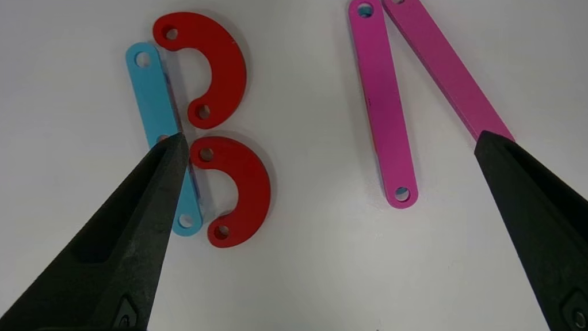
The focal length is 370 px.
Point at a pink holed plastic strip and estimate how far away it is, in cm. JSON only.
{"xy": [365, 8], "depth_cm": 22.4}
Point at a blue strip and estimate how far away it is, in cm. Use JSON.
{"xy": [142, 56], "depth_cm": 22.6}
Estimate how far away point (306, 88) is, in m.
0.234
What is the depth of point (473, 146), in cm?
23.7
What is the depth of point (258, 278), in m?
0.248
